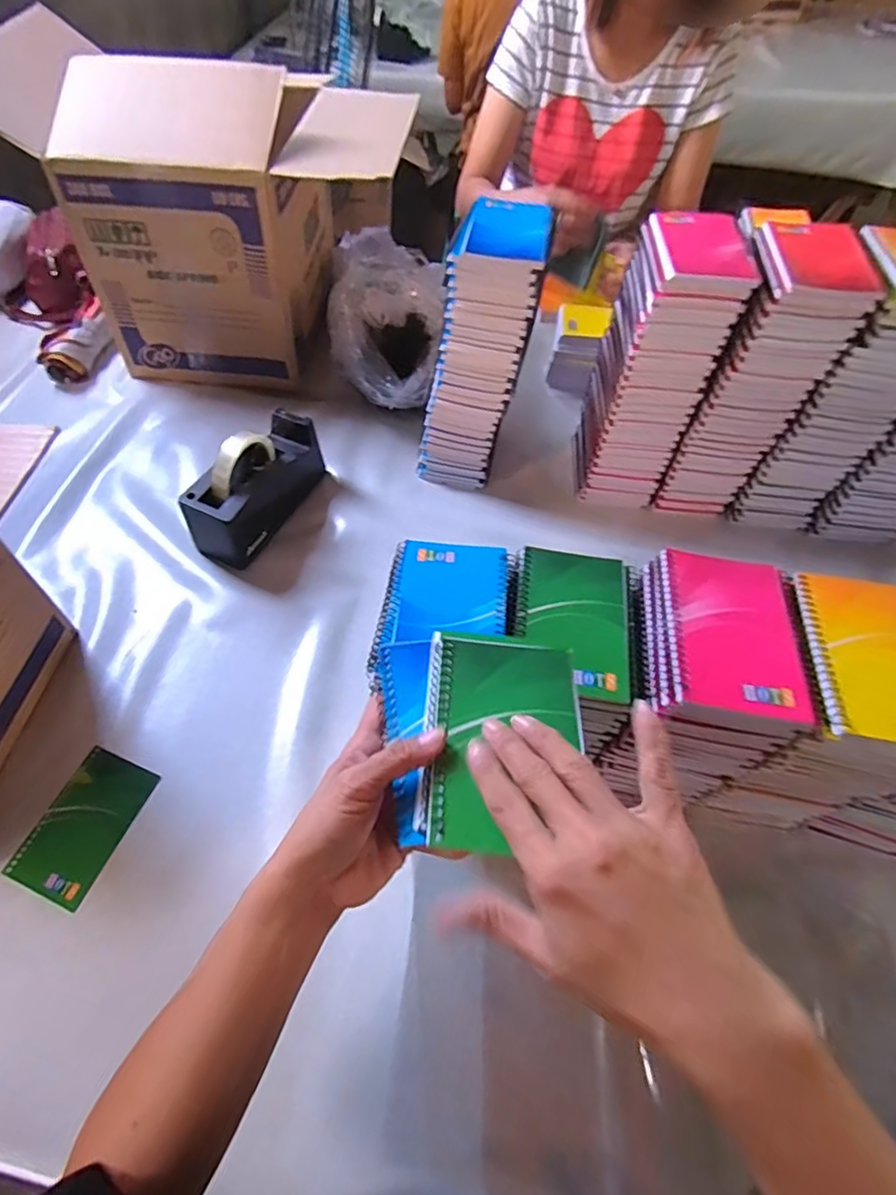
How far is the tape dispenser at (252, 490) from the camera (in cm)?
70.0
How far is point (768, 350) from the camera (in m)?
0.59
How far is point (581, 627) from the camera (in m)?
0.43
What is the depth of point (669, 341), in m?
0.60
